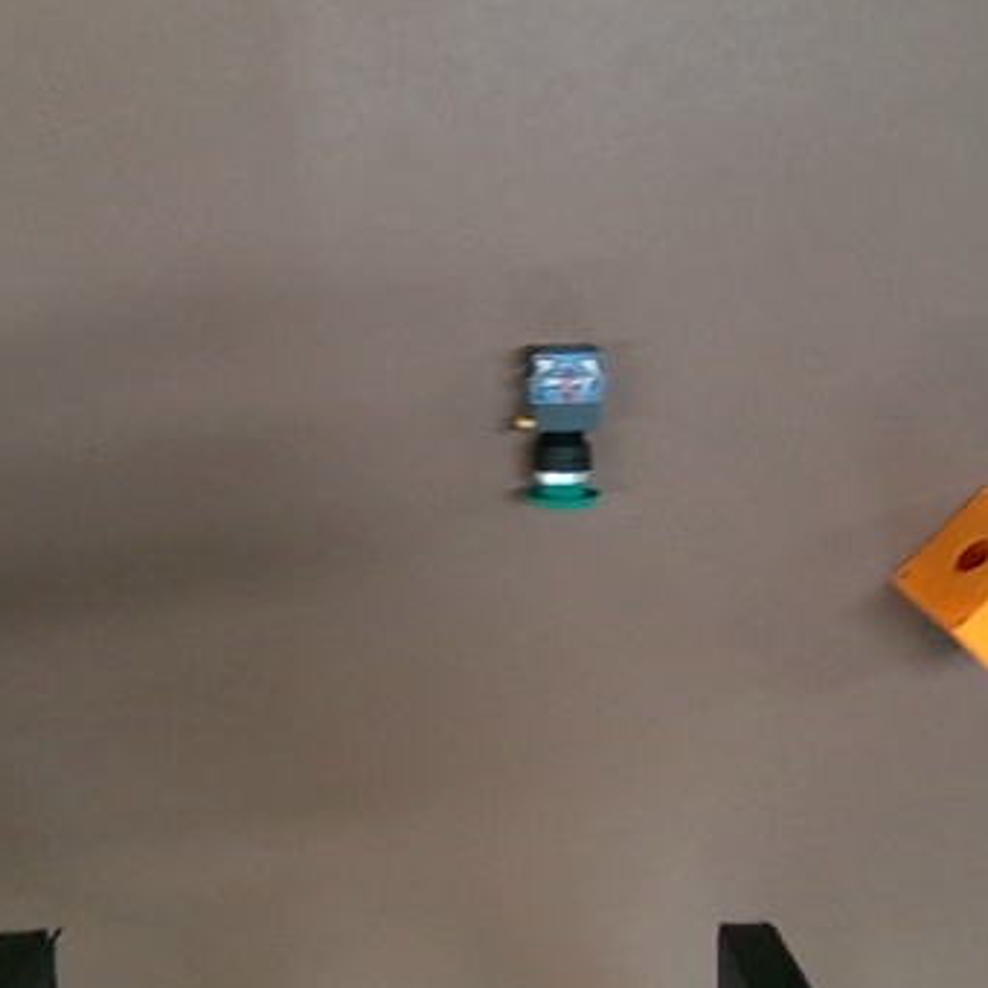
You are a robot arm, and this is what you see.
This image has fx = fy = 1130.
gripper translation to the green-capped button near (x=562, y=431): Right: 6.3 centimetres / up: 6.6 centimetres / forward: 38.9 centimetres.
